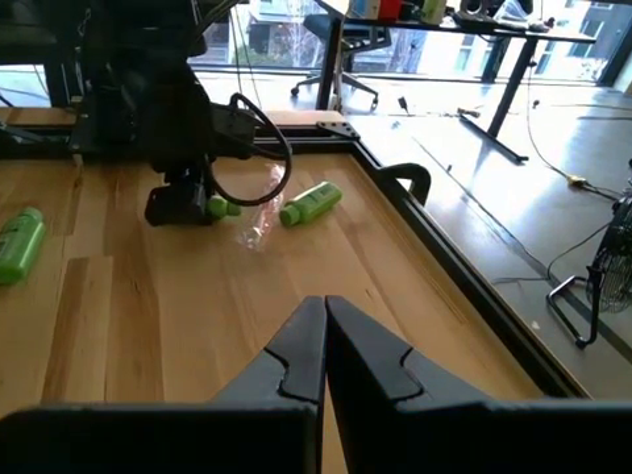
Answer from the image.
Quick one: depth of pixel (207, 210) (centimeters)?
roughly 48.7 centimeters
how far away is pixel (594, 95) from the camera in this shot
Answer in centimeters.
roughly 463.5 centimeters
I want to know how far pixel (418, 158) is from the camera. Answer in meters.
roughly 2.872 meters
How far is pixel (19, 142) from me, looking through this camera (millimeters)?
roughly 546 millimeters
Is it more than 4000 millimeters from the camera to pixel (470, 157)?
no
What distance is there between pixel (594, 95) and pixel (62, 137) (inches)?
roughly 212.2 inches
